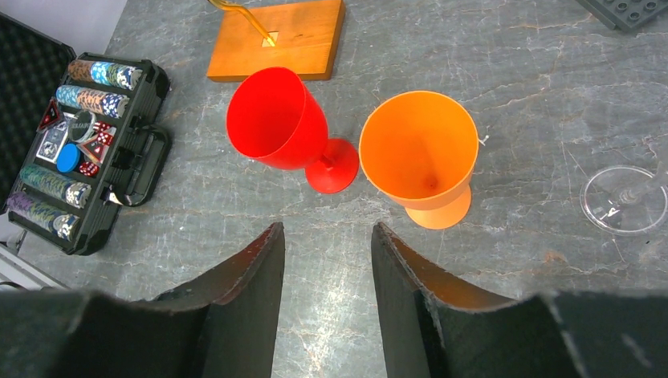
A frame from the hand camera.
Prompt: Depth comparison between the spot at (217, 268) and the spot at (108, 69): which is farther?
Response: spot at (108, 69)

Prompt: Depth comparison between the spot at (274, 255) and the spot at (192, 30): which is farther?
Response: spot at (192, 30)

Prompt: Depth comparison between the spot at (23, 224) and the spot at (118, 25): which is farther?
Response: spot at (118, 25)

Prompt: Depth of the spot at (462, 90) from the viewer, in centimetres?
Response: 41.4

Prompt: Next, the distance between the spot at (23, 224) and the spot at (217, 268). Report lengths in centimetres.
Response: 68.4

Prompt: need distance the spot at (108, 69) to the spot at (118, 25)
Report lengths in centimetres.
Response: 21.6

